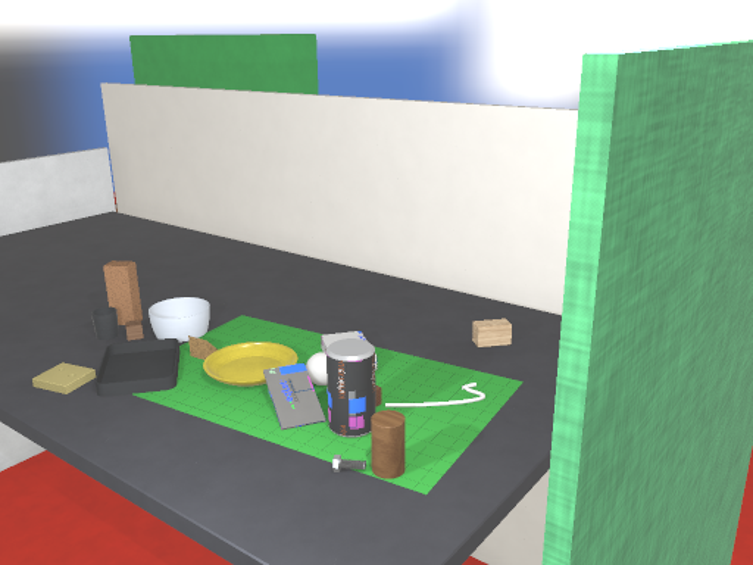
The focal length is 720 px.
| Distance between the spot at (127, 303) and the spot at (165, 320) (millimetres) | 128 millimetres |
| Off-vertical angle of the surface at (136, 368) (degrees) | 90° |
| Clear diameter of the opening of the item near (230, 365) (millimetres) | 142 millimetres |
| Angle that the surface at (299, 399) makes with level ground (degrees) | 19° |
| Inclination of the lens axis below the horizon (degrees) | 19° |
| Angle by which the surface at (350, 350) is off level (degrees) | 2° |
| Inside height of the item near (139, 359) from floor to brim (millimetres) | 19 millimetres |
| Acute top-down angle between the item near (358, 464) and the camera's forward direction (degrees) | 82° |
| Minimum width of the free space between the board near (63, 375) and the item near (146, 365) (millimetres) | 10 millimetres |
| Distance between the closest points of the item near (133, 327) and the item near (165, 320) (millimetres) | 16 millimetres |
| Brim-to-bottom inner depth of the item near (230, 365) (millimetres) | 16 millimetres |
